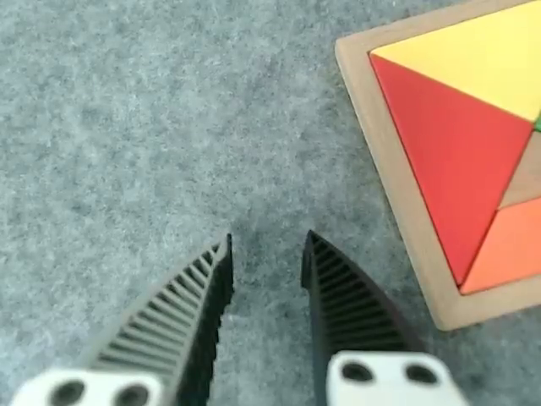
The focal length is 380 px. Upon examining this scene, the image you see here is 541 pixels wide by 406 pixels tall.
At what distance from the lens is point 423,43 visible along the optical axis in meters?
0.143

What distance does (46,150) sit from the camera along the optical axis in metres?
0.144

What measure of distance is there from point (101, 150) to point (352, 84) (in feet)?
0.315

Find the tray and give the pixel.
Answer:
(398,187)

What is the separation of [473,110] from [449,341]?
82 millimetres

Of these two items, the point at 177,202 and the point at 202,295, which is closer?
the point at 202,295

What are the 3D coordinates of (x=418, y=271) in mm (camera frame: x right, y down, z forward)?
(55, 26, 134)

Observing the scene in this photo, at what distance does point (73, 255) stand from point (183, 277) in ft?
0.194

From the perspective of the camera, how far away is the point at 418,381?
0.236 feet

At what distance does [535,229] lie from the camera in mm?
132

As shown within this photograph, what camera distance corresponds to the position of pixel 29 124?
0.146 meters

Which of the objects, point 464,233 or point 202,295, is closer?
point 202,295

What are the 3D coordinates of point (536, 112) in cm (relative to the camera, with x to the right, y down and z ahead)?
(9.9, -3.1, 13.8)

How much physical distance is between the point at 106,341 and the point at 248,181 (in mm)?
74

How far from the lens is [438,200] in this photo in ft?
0.441

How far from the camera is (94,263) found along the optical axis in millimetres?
139

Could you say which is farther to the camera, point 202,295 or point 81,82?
point 81,82

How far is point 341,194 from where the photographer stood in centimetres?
14.0
